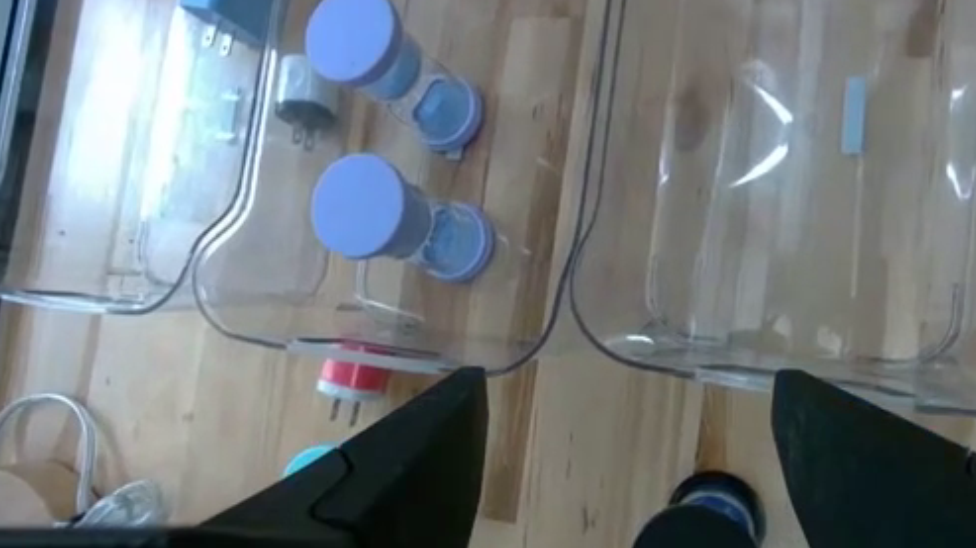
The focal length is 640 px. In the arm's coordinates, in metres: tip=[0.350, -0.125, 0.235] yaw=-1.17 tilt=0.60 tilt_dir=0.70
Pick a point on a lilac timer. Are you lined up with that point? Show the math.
Lilac timer: pixel (369, 56)
Where the gripper would land if lowered straight down: (677, 430)
Error right in the picture ≈ -0.118 m
Error up in the picture ≈ 0.154 m
Picture right, in the arm's axes = (cos(yaw), sin(yaw)) = (cos(-1.17), sin(-1.17)) = (0.390, -0.921)
Picture up, in the arm's axes = (-sin(yaw), cos(yaw)) = (0.921, 0.390)
Move = error right * picture right + error up * picture up = -0.118 * (0.390, -0.921) + 0.154 * (0.921, 0.390) = (0.096, 0.169) m
Target = tip + move = (0.350, -0.125) + (0.096, 0.169) = (0.446, 0.044) m
Distance to move = sqrt(0.096^2 + 0.169^2) = 0.194 m
Lined up (within 0.02 m)? 0.194 >= 0.02, so no
